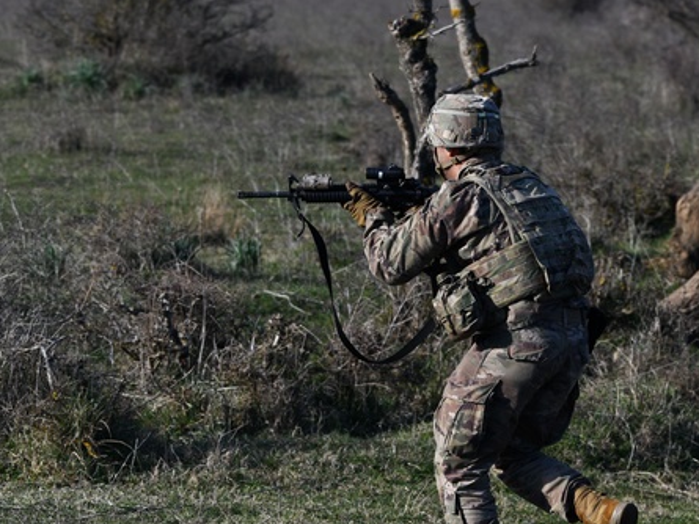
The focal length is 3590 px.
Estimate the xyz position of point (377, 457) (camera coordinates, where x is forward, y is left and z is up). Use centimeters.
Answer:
(1692, -13, -92)

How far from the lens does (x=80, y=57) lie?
37.4m

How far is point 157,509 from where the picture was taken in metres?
14.8

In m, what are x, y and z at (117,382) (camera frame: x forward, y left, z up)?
(17.00, 1.10, -0.57)

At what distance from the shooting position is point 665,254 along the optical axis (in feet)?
75.2

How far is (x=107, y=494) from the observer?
50.1 ft

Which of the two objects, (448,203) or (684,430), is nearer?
(448,203)

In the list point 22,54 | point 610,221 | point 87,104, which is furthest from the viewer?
point 22,54

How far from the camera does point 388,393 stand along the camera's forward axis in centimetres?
1841

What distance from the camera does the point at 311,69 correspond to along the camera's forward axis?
40.6 m

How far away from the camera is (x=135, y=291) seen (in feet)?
62.7

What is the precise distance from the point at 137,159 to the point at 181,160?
1.12 ft

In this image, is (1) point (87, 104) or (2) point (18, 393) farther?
(1) point (87, 104)

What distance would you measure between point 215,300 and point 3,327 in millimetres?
1703

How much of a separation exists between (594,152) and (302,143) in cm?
475

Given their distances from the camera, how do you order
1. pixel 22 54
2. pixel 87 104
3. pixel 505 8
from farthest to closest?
1. pixel 505 8
2. pixel 22 54
3. pixel 87 104

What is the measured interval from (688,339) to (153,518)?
641 cm

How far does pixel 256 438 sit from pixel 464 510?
4900mm

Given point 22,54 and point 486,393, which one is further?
point 22,54

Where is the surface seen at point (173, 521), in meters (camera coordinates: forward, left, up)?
(14.40, 0.71, -1.05)

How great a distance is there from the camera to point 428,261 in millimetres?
12196

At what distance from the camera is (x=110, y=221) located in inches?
859

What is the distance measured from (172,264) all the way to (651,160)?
18.8 feet
